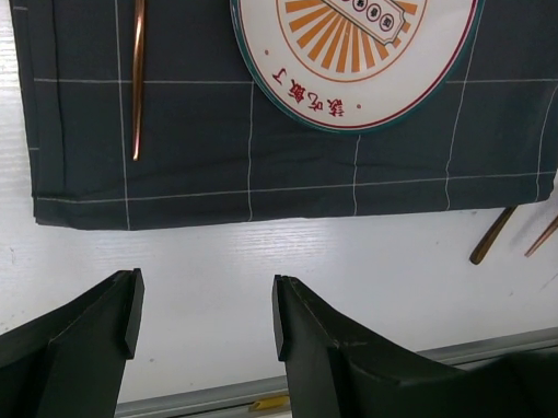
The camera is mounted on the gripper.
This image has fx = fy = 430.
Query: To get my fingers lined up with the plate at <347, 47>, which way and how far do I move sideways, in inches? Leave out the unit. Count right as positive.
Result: 3.9
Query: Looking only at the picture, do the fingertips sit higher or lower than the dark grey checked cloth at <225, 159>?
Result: lower
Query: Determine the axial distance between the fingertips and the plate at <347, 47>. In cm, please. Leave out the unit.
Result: 23.9
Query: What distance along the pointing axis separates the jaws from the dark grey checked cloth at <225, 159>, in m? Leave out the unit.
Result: 0.181
